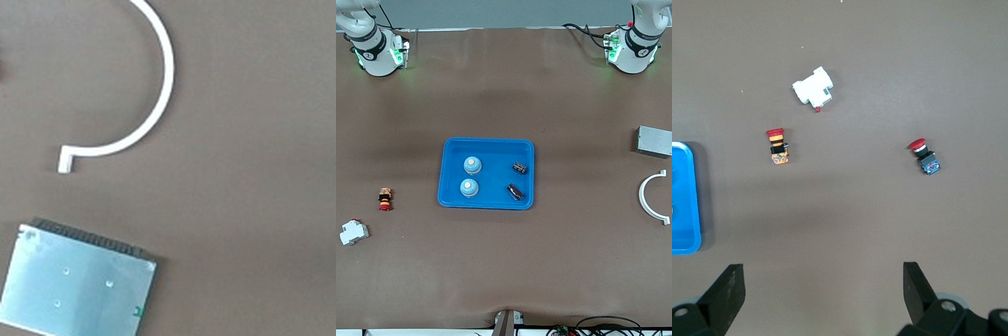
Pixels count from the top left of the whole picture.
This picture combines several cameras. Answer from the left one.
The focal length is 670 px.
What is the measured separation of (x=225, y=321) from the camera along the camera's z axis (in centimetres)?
66.2

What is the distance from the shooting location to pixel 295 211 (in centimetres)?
64.4

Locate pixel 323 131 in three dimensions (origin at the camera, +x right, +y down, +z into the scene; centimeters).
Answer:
(14.5, -3.5, 63.1)

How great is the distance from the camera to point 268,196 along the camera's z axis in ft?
2.104

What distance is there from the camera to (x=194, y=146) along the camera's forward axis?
63.3cm

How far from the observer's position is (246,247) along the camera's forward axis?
2.130 feet

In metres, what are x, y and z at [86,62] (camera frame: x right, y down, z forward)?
(-0.077, -0.099, 0.621)

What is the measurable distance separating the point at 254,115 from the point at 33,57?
0.705 ft

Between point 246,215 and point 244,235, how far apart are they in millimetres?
20

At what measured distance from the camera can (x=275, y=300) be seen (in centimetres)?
65.8

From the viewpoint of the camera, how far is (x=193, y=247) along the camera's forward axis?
649mm

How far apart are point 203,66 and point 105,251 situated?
0.636ft

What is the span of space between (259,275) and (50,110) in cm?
25.7

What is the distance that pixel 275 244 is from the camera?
2.130 ft
